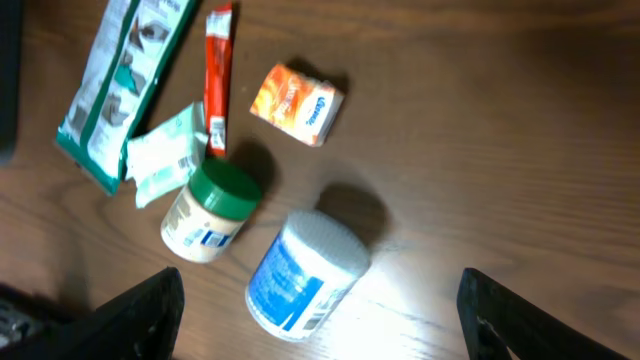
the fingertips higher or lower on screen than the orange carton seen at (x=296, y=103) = lower
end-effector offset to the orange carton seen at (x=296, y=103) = left 0.8 inches, up 0.5 inches, forward 8.4 inches
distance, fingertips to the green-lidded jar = 8.2 inches
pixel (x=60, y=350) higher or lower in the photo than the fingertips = lower
